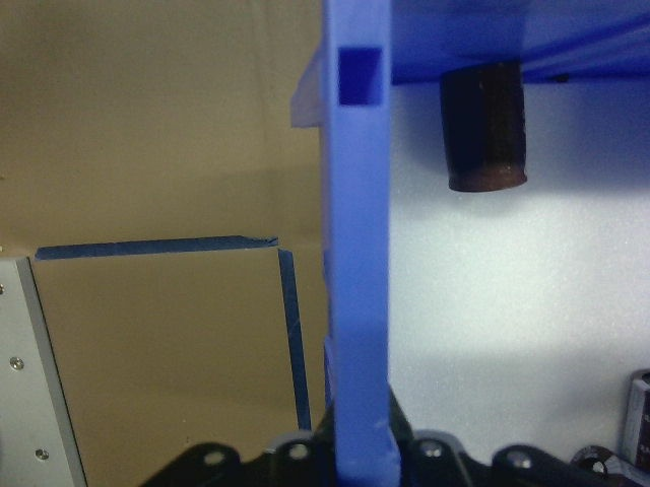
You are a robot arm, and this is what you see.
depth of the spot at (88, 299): 35.2 cm
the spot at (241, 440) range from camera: 36.9 cm
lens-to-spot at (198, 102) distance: 31.1 cm
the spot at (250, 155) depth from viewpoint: 31.7 cm
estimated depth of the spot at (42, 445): 38.2 cm
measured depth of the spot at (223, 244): 33.4 cm
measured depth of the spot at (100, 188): 32.9 cm
